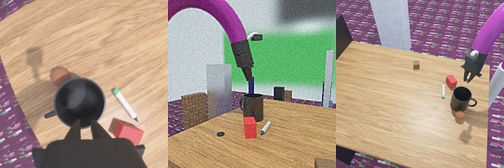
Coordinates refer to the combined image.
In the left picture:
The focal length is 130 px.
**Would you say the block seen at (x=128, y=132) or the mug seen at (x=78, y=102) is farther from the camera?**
the mug

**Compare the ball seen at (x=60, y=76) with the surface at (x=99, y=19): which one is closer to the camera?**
the ball seen at (x=60, y=76)

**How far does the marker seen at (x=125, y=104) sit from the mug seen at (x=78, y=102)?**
about 4.6 in

